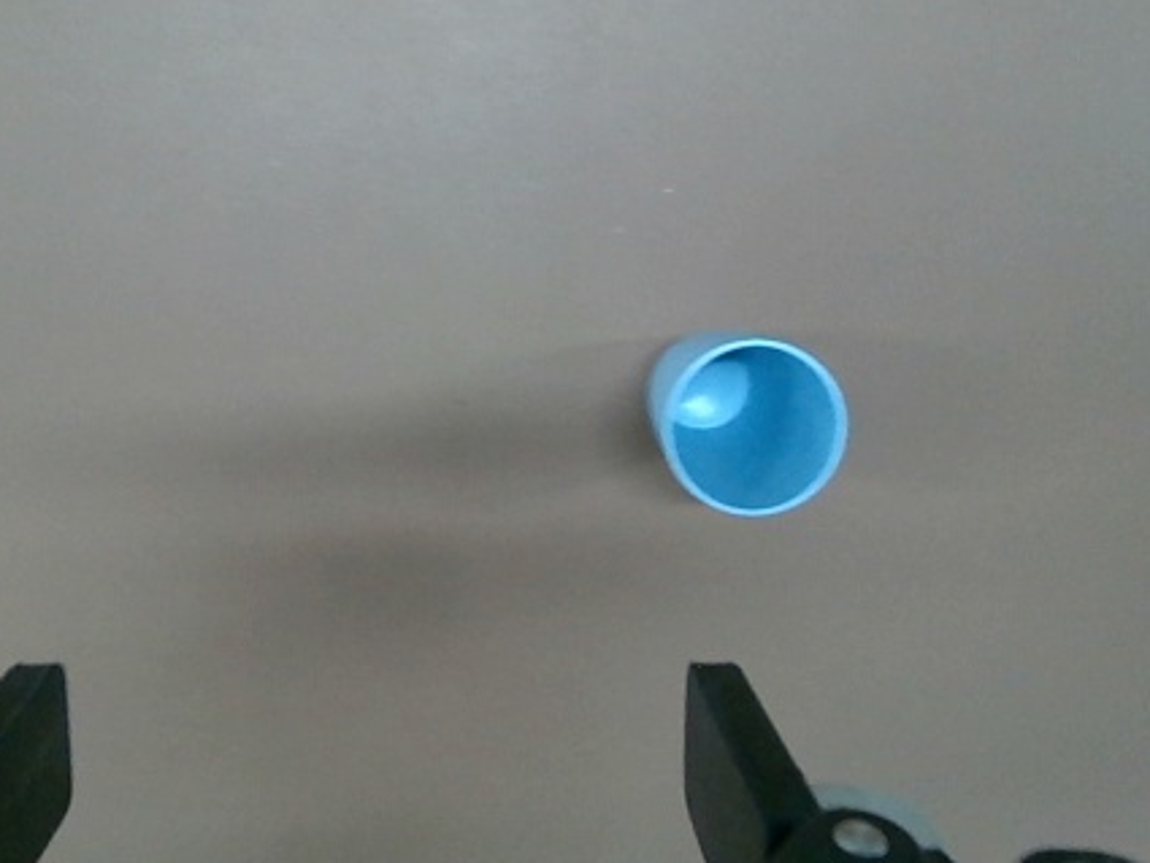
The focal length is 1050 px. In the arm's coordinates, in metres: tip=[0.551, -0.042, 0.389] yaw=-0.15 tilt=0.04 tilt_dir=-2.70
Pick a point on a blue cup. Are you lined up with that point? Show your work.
Blue cup: pixel (748, 412)
Where the gripper would land: (455, 326)
Error right in the picture ≈ 0.151 m
Error up in the picture ≈ -0.048 m
Picture right, in the arm's axes = (cos(yaw), sin(yaw)) = (cos(-0.15), sin(-0.15)) = (0.989, -0.149)
Picture up, in the arm's axes = (-sin(yaw), cos(yaw)) = (0.149, 0.989)
Move = error right × picture right + error up × picture up = 0.151 × (0.989, -0.149) + (-0.048) × (0.149, 0.989) = (0.142, -0.070) m
Target = tip + move = (0.551, -0.042) + (0.142, -0.070) = (0.693, -0.112) m
Length of the move = √(0.142² + (-0.070)²) = 0.158 m
Lined up (within 0.02 m)? 0.158 ≥ 0.02, so no
